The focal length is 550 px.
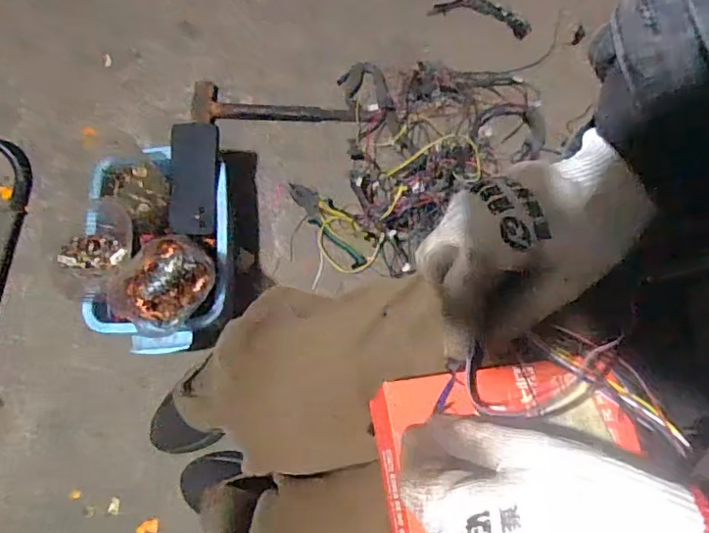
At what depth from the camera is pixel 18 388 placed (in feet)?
2.767

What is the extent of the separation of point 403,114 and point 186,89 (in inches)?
15.46

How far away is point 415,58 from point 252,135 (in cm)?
36.0

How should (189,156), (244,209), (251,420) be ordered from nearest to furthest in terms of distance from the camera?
1. (251,420)
2. (189,156)
3. (244,209)

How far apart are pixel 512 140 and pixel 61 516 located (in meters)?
0.927

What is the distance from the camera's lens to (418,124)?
3.117ft

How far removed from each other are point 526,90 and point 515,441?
2.732 feet

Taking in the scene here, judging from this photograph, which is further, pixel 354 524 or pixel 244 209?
pixel 244 209

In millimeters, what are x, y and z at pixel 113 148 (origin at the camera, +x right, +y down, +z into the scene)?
(-422, -206, 952)

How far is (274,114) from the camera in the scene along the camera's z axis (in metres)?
0.949

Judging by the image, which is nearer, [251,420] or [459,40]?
[251,420]

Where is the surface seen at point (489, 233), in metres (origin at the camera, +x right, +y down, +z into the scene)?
(0.070, -0.017, 0.284)

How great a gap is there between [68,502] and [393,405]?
705 millimetres

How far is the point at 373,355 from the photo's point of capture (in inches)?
15.34

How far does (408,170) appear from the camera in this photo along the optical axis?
91.3 centimetres

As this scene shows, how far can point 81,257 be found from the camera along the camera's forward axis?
2.342 feet

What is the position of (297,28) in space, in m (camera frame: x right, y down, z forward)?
(-0.109, -0.450, 1.034)

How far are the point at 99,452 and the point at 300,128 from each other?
1.998ft

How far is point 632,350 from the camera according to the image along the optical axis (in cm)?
36.3

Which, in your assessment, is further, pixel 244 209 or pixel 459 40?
pixel 459 40

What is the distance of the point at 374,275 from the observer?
2.889 feet

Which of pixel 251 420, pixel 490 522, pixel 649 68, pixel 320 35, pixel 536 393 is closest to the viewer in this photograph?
pixel 490 522

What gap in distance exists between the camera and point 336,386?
38.9 cm
